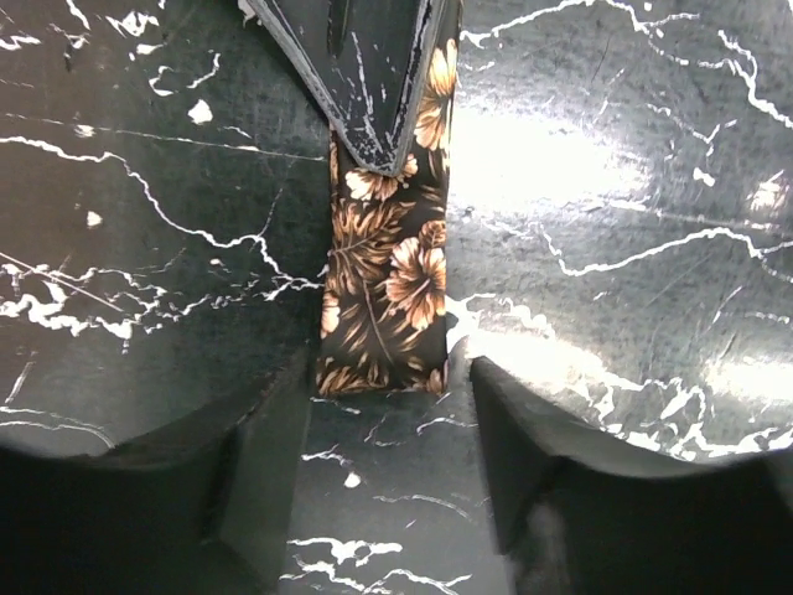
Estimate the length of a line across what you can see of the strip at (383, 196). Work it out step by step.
Real span ~ 3.5 cm
Endpoints: (331, 195), (446, 199)
Span in the image = sqrt((446 - 331)**2 + (199 - 195)**2) = 115 px
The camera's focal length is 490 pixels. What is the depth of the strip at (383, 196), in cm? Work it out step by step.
Distance from the camera = focal length * real span / span in the image = 490 * 3.5 / 115 = 14.9 cm
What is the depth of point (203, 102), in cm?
14.7
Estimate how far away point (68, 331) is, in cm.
16.1
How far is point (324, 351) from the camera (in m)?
0.151
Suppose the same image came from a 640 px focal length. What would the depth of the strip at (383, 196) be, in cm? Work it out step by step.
Distance from the camera = focal length * real span / span in the image = 640 * 3.5 / 115 = 19.5 cm
